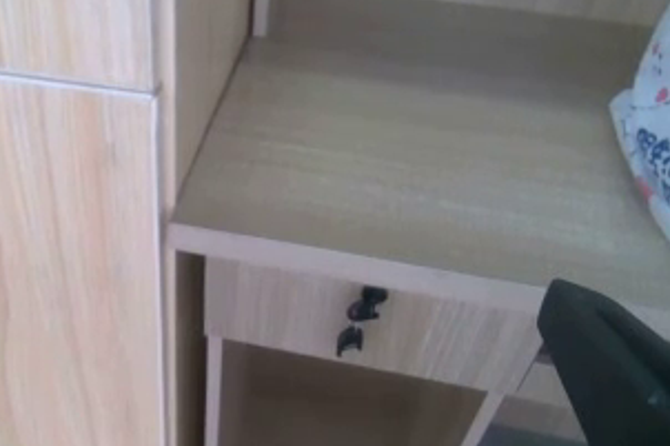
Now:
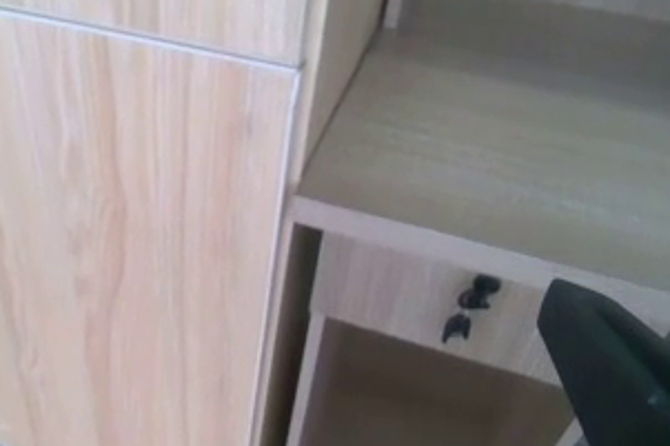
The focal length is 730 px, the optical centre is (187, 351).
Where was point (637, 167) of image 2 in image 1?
[509, 161]
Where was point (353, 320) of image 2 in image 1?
[249, 339]
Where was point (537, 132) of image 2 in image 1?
[410, 132]
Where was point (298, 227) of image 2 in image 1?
[180, 254]
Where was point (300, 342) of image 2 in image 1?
[201, 365]
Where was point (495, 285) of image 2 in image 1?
[382, 295]
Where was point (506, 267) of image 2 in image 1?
[390, 276]
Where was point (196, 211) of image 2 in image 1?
[73, 246]
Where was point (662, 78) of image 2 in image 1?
[525, 68]
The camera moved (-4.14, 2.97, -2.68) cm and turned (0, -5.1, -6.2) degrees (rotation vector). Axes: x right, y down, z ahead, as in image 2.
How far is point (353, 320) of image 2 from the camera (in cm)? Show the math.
Match in image 1: (249, 339)
Lens distortion: small
With the camera's turn undone = (249, 339) rotated by (0, 5.1, 6.2) degrees = (316, 349)
Parallax in x = 316 - 353 = -37 px
Pixels from centre = 316 - 187 = 129 px
Depth = (focal length * move right - pixels from centre * move ahead) / parallax = (730 * (-4.14) - 129 * (-2.68)) / (-37) = (-3022.2 - (-345.72)) / (-37) = -2676.48 / (-37) = 72.3 cm
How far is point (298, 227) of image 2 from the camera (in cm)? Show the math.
Match in image 1: (180, 254)
Lens distortion: small
With the camera's turn undone = (180, 254) rotated by (0, 5.1, 6.2) degrees = (256, 257)
Parallax in x = 256 - 298 = -42 px
Pixels from centre = 256 - 187 = 69 px
Depth = (focal length * move right - pixels from centre * move ahead) / parallax = (730 * (-4.14) - 69 * (-2.68)) / (-42) = (-3022.2 - (-184.92)) / (-42) = -2837.28 / (-42) = 67.6 cm
